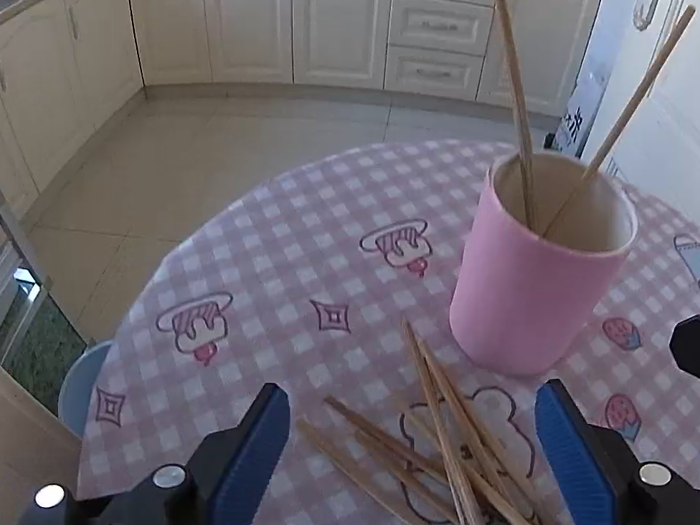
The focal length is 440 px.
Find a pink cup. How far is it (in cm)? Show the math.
Position in the image: (526, 293)
Opposite edges: (465, 246), (605, 291)
Size in the image = √((605 - 465)² + (291 - 246)²) = 147 px
Real size ≈ 7.4 cm
Depth = focal length · real size / size in the image = 440 · 7.4 / 147 = 22.1 cm
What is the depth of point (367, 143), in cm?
163.0
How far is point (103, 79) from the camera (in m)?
1.410
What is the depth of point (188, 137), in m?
1.567
